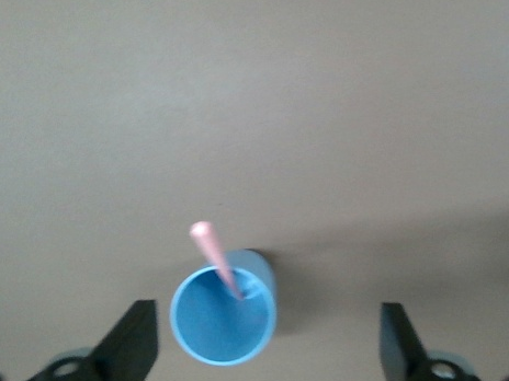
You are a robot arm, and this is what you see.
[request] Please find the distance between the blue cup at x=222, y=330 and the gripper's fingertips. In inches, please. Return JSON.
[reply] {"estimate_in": 9.1}
